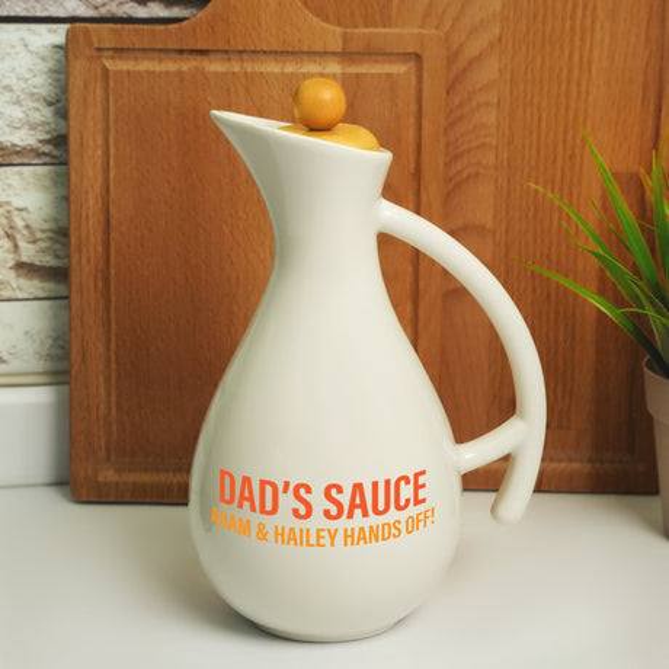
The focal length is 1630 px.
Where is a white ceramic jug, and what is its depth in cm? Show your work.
Pixel: (342, 409)
Endpoints: (342, 636), (346, 147)
Span in the image = √((346 - 342)² + (636 - 147)²) = 489 px
True span ≈ 23.9 cm
Distance from the camera = focal length · true span / span in the image = 1630 · 23.9 / 489 = 79.7 cm
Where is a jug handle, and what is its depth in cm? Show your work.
Pixel: (515, 348)
Endpoints: (416, 214), (524, 511)
Span in the image = √((524 - 416)² + (511 - 214)²) = 316 px
True span ≈ 16.2 cm
Distance from the camera = focal length · true span / span in the image = 1630 · 16.2 / 316 = 83.6 cm
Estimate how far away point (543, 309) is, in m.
1.008
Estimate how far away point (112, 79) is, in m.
0.967
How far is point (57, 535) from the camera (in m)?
0.967
